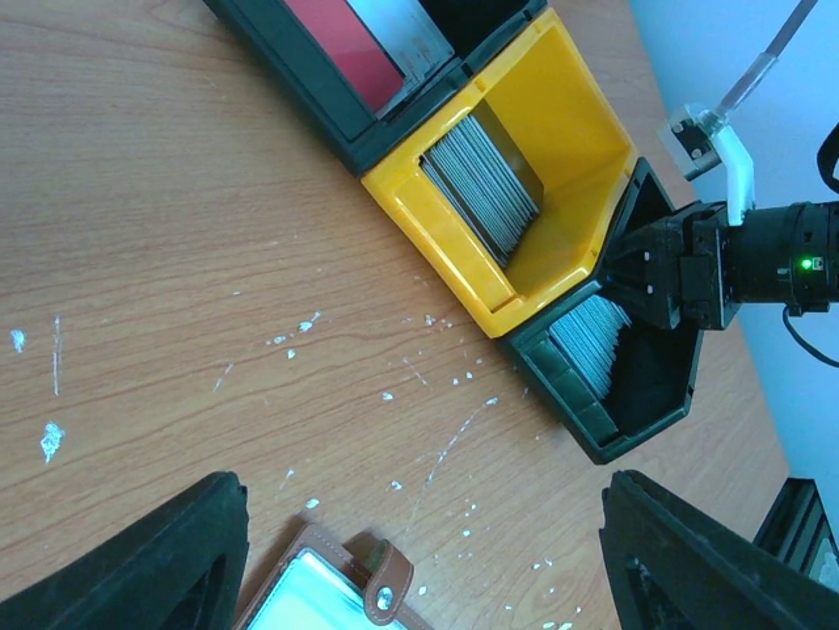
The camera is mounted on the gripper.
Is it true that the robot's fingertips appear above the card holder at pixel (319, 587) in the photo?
Yep
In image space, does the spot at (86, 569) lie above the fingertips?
Nope
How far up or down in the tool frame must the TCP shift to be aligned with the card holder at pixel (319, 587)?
Down 128 mm
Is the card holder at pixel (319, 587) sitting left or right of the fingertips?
Left
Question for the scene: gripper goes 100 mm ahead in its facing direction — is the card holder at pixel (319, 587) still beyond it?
Nope
